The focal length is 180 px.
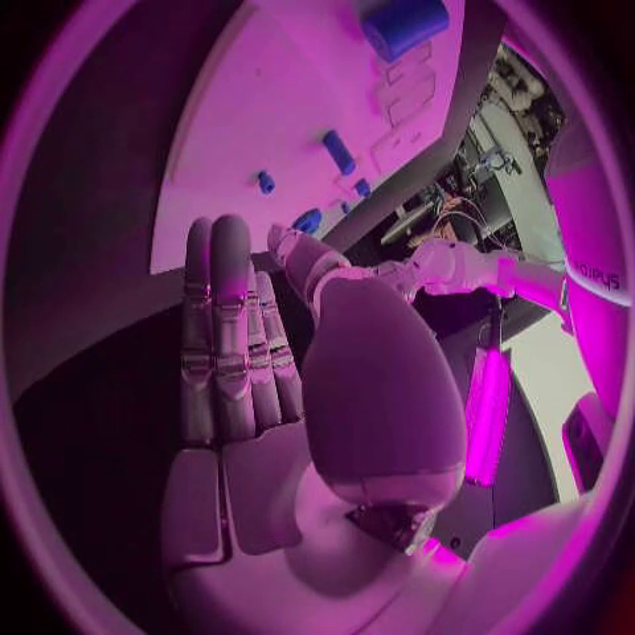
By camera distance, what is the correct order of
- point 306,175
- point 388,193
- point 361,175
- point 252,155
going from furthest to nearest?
point 388,193 > point 361,175 > point 306,175 > point 252,155

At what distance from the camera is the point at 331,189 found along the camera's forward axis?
0.256 m

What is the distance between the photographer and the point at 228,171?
0.123m

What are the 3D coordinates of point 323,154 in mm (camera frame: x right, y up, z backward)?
(12, 152, -174)

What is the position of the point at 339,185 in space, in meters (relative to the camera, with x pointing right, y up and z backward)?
(0.043, 0.172, -0.259)

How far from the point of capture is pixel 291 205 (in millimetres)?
234

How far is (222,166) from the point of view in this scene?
0.378 ft

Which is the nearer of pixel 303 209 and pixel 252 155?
pixel 252 155

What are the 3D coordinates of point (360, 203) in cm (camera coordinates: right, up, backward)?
(11.5, 22.0, -38.8)

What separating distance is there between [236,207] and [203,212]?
0.038 meters

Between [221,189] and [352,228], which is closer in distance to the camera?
[221,189]

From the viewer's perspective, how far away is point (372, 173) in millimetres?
278

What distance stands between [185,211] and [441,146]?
1.723 ft

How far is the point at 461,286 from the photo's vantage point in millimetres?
342

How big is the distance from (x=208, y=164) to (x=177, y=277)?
15.8 cm

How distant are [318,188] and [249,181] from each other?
0.118m

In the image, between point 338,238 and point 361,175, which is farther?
point 338,238

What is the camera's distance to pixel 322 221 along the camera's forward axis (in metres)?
0.350

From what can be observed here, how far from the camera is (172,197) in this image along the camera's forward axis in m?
0.104

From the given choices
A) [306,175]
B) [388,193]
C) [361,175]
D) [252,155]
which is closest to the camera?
[252,155]

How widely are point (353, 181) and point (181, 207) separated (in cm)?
26.3

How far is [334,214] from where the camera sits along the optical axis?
355 millimetres

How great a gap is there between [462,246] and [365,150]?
33.4cm
